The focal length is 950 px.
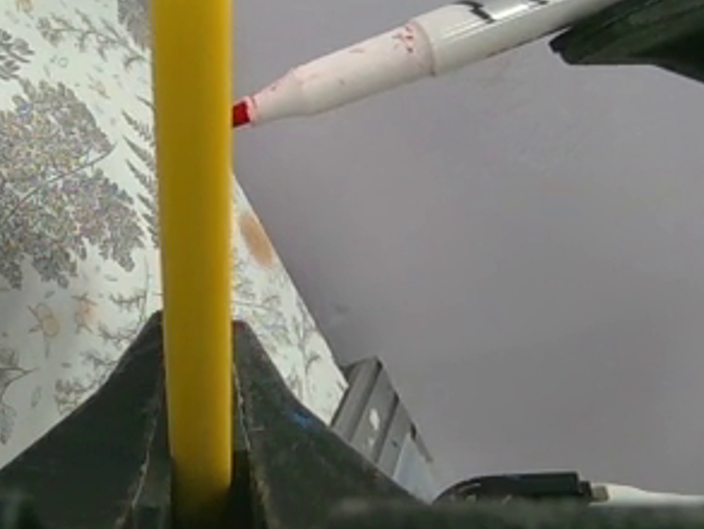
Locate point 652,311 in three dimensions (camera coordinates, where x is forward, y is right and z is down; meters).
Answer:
(0.686, 0.204, 0.032)

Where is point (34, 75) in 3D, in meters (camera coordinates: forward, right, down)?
(0.457, -0.160, -0.095)

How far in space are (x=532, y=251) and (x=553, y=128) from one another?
0.290 feet

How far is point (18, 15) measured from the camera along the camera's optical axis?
46.5cm

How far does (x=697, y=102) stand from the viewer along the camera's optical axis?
630mm

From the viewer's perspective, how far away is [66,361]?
387 millimetres

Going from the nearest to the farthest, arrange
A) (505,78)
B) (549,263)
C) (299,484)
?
1. (299,484)
2. (505,78)
3. (549,263)

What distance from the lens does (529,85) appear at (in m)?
0.64

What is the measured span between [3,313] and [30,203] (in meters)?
0.07

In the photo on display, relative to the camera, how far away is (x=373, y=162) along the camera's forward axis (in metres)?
0.68

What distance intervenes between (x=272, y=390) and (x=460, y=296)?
0.60 m

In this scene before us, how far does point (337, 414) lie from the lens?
0.64m

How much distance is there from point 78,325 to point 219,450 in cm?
33.6

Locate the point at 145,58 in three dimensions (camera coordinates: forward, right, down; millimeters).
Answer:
(587, -132, -131)

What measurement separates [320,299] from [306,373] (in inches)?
4.56

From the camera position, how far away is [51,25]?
0.49 meters

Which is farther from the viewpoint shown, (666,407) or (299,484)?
(666,407)

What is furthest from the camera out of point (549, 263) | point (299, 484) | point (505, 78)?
point (549, 263)

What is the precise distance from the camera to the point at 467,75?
2.117 feet

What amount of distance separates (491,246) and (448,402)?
132 millimetres

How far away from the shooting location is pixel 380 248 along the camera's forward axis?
0.70 metres

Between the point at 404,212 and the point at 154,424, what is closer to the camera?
the point at 154,424

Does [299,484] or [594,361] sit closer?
[299,484]
